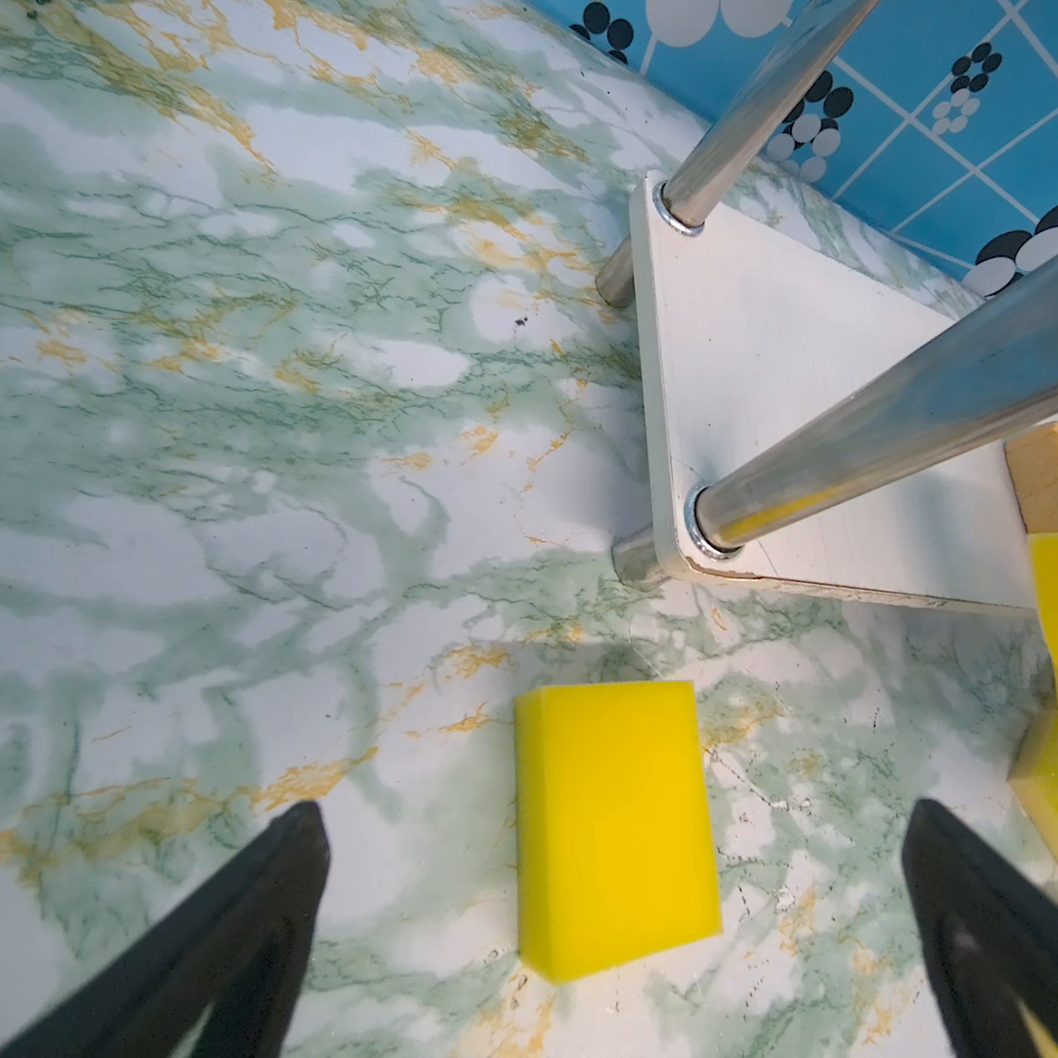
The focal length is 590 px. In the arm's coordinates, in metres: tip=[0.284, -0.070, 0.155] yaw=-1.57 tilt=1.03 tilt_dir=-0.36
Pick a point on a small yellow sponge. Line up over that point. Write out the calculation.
Small yellow sponge: pixel (614, 813)
Spot straight below the gripper: (397, 823)
Error right in the picture ≈ 0.071 m
Error up in the picture ≈ 0.002 m
Picture right, in the arm's axes = (cos(yaw), sin(yaw)) = (cos(-1.57), sin(-1.57)) = (0.001, -1.000)
Picture up, in the arm's axes = (-sin(yaw), cos(yaw)) = (1.000, 0.001)
Move = error right · picture right + error up · picture up = 0.071 · (0.001, -1.000) + 0.002 · (1.000, 0.001) = (0.002, -0.071) m
Goal = tip + move = (0.284, -0.070) + (0.002, -0.071) = (0.286, -0.141) m
Length of the move = √(0.002² + (-0.071)²) = 0.071 m
Lined up already (within 0.02 m)? 0.071 ≥ 0.02, so no
